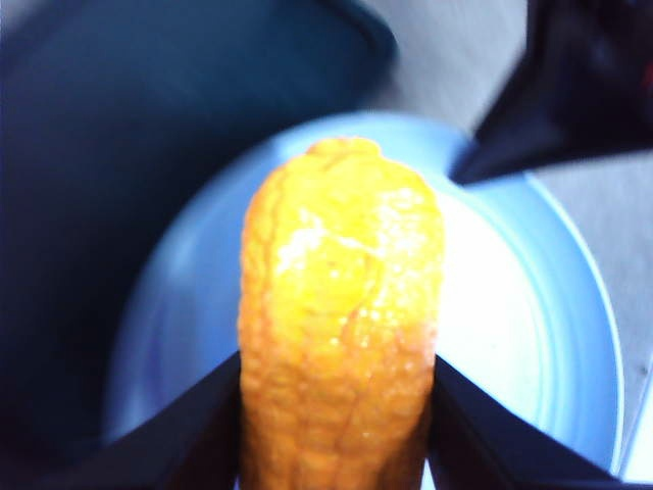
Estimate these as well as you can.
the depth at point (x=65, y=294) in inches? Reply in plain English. Approximately 7.9 inches.
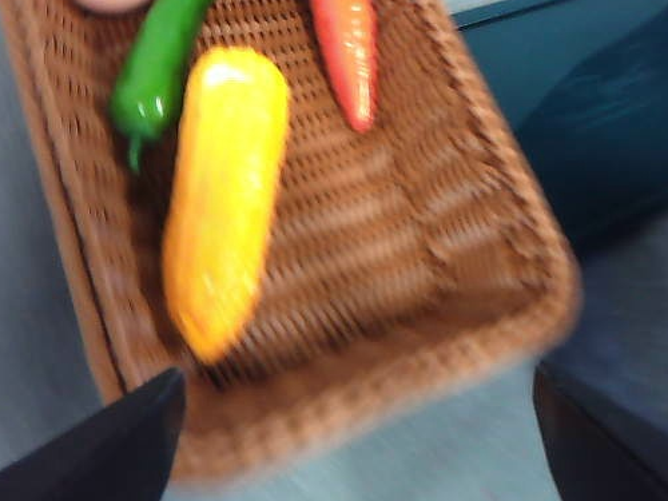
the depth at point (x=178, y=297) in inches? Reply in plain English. Approximately 9.9 inches.
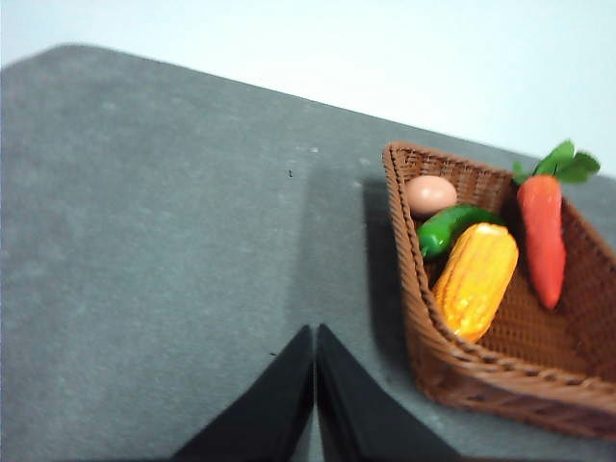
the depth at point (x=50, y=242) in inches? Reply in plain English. Approximately 11.7 inches.
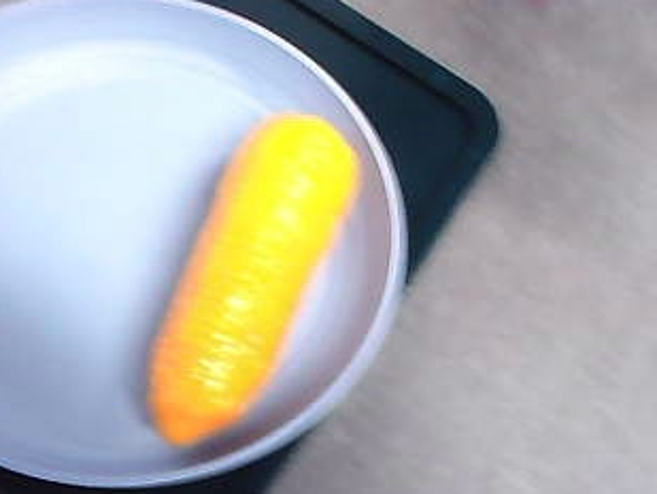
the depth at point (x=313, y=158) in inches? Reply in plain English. Approximately 15.0 inches.
